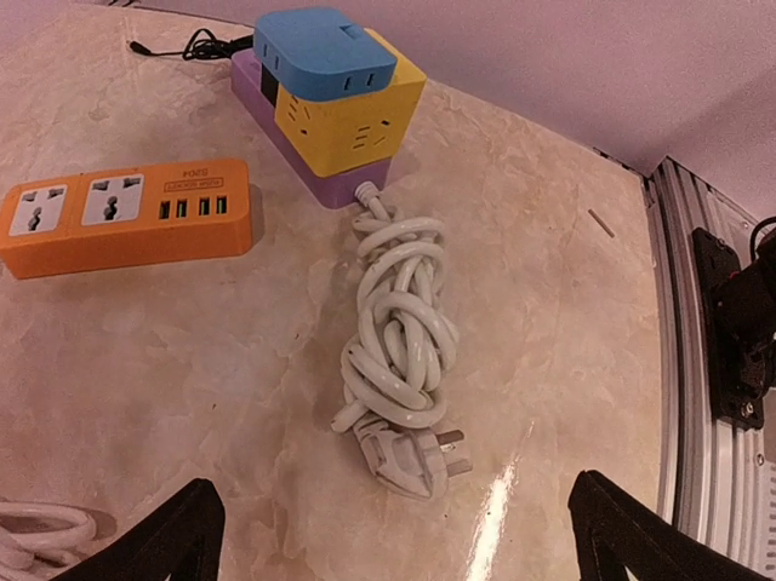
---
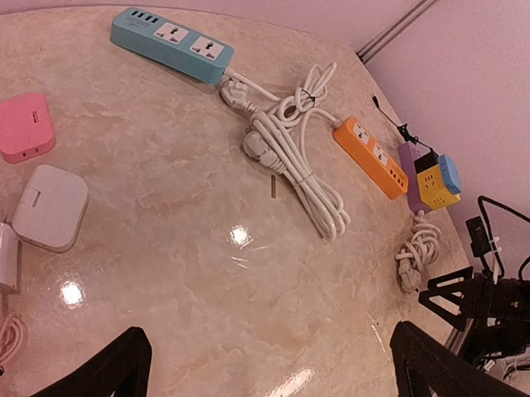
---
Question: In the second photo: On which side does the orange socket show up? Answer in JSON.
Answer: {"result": "right"}

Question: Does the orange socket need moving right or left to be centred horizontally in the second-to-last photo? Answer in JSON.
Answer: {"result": "right"}

